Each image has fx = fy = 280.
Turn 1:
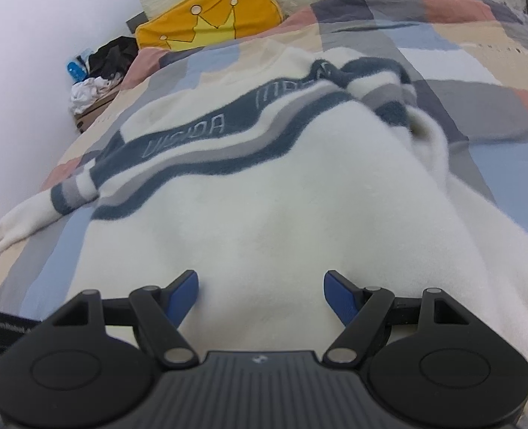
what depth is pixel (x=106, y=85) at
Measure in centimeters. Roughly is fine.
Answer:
Looks like 105cm.
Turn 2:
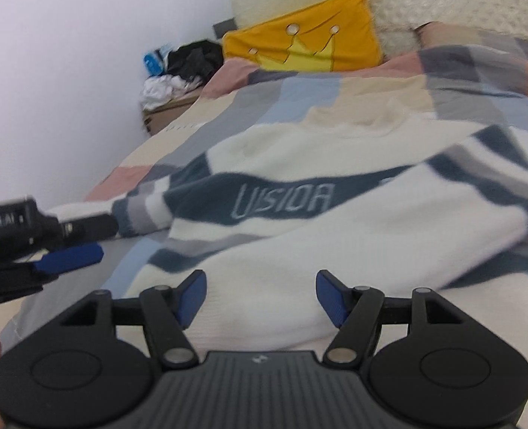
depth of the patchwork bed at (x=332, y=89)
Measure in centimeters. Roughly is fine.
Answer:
68cm, roughly.
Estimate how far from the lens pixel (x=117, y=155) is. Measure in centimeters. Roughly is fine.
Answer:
Its depth is about 117cm.
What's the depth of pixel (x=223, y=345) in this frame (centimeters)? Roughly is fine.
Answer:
The depth is 20cm.
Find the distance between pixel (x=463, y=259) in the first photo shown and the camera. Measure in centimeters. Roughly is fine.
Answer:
11cm, roughly.
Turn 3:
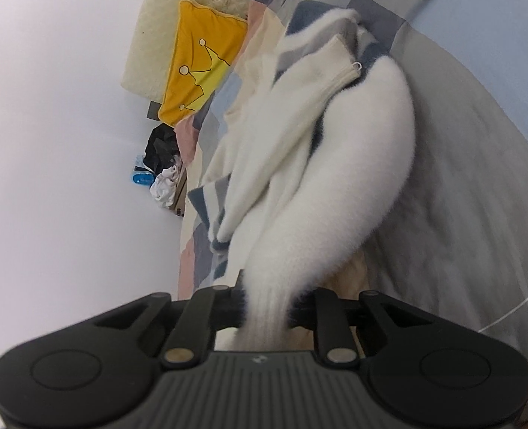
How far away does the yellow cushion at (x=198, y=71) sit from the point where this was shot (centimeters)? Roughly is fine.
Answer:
It's about 104cm away.
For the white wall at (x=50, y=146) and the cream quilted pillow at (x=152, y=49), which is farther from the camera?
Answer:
The white wall is the farther one.
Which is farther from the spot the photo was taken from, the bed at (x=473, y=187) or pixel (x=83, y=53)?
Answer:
Pixel (x=83, y=53) is deeper.
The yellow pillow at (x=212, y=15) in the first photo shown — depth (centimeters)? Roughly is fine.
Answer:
The yellow pillow at (x=212, y=15) in the first photo shown sits about 84cm away.
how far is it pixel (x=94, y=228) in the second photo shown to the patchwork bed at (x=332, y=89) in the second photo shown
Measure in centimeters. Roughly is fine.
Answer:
Approximately 69cm.
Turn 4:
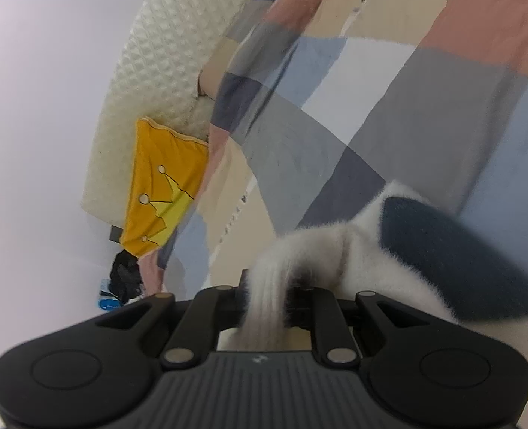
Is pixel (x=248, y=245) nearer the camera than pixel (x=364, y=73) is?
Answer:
No
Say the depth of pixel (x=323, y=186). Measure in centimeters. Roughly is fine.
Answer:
Close to 34cm.
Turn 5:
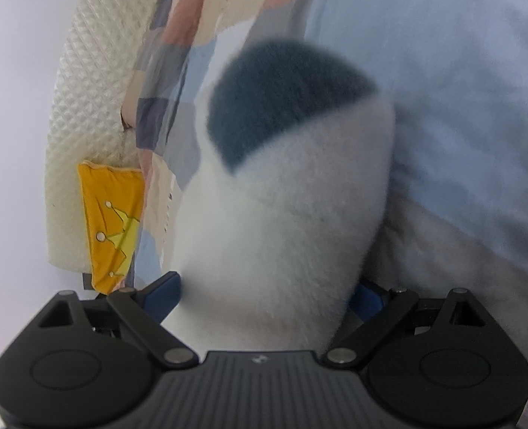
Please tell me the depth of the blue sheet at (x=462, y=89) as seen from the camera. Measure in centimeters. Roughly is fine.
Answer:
Roughly 9cm from the viewpoint.
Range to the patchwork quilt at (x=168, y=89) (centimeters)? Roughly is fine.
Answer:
Looks like 71cm.
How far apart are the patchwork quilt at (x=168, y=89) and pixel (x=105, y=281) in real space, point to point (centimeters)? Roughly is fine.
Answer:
Estimated: 91cm.
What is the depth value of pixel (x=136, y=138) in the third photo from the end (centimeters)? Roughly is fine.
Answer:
Roughly 165cm.
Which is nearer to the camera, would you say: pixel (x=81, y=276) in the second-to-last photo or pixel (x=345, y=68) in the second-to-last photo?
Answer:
It's pixel (x=345, y=68) in the second-to-last photo.
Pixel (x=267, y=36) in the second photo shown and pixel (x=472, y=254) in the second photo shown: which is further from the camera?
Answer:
pixel (x=267, y=36) in the second photo shown
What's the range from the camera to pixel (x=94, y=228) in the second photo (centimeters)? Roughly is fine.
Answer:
Depth: 15cm.
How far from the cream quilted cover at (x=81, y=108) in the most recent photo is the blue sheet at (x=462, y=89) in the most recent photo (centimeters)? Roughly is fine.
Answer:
Roughly 123cm in a straight line.
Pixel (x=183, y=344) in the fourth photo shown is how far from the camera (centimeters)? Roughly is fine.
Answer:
Estimated at 6cm.
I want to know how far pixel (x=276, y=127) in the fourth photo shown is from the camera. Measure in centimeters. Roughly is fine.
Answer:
I'd say 54cm.
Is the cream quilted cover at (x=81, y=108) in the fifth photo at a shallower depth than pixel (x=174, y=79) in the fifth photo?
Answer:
No
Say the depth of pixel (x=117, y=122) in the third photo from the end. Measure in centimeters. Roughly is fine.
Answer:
That's 153cm.
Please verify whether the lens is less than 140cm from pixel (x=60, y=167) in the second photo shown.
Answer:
Yes
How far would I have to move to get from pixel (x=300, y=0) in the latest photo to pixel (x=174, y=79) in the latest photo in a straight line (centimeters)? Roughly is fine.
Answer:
It's about 58cm.
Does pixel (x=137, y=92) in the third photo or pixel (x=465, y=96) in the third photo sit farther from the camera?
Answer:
I'd go with pixel (x=137, y=92) in the third photo.
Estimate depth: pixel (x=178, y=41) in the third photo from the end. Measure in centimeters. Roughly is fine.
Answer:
Somewhere near 96cm.
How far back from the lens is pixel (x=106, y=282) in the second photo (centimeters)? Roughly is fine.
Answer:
Roughly 33cm from the viewpoint.
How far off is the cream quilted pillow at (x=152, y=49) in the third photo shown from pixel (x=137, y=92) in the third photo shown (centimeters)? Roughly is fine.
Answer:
It comes to 28cm.
